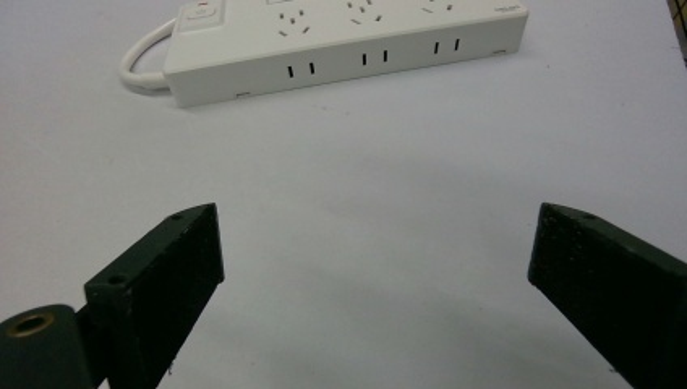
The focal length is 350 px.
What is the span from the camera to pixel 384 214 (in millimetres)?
154

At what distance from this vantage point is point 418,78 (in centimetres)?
21.1

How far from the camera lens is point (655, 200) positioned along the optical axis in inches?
5.82

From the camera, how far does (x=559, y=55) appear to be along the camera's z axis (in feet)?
0.709

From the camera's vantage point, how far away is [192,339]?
0.416 feet

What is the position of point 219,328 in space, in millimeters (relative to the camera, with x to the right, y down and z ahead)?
(-45, 49, 128)

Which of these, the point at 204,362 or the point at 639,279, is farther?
the point at 204,362

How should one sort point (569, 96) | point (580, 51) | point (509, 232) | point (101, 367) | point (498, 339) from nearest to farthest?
1. point (101, 367)
2. point (498, 339)
3. point (509, 232)
4. point (569, 96)
5. point (580, 51)

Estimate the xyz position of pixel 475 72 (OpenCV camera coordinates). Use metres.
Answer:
(0.080, -0.074, 0.212)

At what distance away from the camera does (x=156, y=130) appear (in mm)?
202

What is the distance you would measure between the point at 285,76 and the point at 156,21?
163 millimetres

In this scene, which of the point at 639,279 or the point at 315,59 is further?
the point at 315,59

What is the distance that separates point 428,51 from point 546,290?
16.2cm

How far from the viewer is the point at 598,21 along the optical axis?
0.235m

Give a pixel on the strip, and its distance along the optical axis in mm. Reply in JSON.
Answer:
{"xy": [349, 39], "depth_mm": 198}

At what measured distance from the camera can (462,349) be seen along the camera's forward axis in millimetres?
118

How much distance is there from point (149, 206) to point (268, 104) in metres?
0.086

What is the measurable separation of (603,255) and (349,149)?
0.123 meters
